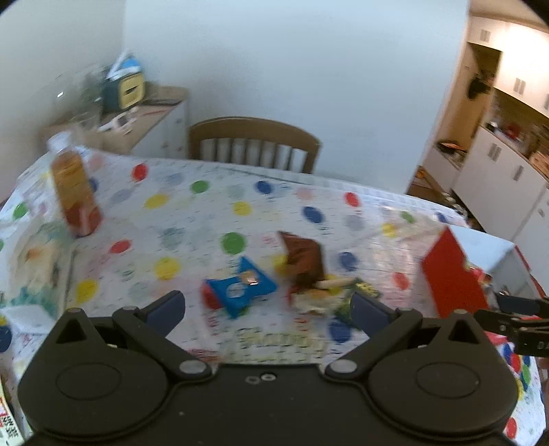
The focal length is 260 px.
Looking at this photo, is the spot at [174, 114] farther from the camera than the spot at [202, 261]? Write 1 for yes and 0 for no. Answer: 1
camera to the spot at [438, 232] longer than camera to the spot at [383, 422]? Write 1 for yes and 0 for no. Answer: 1
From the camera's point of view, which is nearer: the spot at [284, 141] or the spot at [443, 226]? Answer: spot at [443, 226]
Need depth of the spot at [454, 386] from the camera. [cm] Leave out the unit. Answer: 4.2
